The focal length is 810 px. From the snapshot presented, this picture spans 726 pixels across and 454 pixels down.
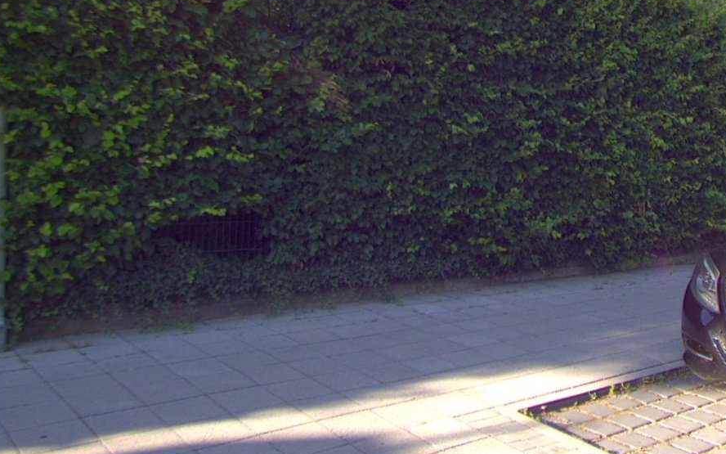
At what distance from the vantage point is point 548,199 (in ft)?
24.9

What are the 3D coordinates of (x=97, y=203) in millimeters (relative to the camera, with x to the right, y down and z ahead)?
(-1603, -152, 5287)

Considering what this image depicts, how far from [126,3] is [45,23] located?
0.47m

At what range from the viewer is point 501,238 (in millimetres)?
7340

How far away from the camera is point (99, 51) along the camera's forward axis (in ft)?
17.1

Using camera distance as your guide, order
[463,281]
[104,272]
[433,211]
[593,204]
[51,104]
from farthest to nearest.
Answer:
[593,204]
[463,281]
[433,211]
[104,272]
[51,104]

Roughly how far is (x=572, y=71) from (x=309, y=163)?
2.66 meters

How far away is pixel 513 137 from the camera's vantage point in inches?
278

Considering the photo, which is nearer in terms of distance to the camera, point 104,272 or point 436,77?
point 104,272

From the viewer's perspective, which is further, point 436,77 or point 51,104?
point 436,77

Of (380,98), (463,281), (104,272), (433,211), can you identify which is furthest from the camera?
(463,281)

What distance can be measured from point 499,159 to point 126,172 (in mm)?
3169

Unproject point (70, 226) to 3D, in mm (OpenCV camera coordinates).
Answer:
(-1698, -18, 5109)

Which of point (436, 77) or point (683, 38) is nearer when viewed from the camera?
point (436, 77)

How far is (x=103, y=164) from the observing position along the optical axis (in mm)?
5336

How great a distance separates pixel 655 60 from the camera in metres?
7.86

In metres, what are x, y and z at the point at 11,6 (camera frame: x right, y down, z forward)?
(-2.01, -1.24, 4.96)

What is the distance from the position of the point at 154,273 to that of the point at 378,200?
1788 millimetres

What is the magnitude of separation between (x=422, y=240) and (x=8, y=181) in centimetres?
315

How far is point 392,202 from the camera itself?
660cm

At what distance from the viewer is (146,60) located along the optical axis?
17.5ft

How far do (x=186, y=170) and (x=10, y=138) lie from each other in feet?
3.46

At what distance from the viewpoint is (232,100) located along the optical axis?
229 inches
